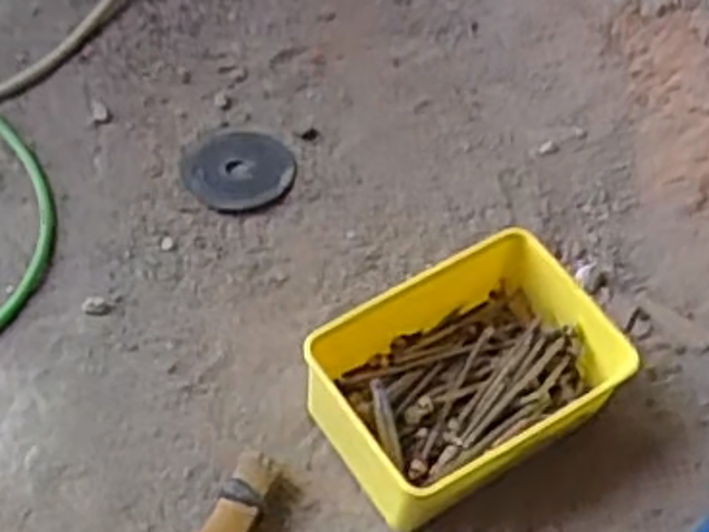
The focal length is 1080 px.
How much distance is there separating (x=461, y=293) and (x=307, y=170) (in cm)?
16.2

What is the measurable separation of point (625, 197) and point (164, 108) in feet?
1.073

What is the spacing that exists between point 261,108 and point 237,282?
153 millimetres

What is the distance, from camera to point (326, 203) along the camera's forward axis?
0.740 m

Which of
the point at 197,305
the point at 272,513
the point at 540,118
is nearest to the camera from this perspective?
the point at 272,513

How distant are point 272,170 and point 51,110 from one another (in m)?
0.171

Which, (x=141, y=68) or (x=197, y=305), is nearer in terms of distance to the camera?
(x=197, y=305)

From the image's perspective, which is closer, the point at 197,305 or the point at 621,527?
the point at 621,527

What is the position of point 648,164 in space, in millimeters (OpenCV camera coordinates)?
(194, -67, 737)

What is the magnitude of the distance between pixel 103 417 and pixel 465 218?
0.272 meters

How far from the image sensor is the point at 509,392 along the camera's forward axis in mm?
618

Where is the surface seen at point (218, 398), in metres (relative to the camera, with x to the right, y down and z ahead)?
(-0.081, 0.079, 0.644)

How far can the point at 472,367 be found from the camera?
63.6cm

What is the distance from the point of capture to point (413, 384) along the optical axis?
62.3 centimetres

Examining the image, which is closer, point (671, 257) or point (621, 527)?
point (621, 527)

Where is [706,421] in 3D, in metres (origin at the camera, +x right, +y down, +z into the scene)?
(0.207, 0.092, 0.655)

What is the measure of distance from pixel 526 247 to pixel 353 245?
0.427 ft

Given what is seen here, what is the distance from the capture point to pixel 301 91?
80.0 cm

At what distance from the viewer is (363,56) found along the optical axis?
0.831 metres

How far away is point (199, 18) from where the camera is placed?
0.850 meters

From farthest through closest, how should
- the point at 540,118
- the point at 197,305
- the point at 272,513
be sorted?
the point at 540,118
the point at 197,305
the point at 272,513

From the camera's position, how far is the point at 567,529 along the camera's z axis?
0.615 meters

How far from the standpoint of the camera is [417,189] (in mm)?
748
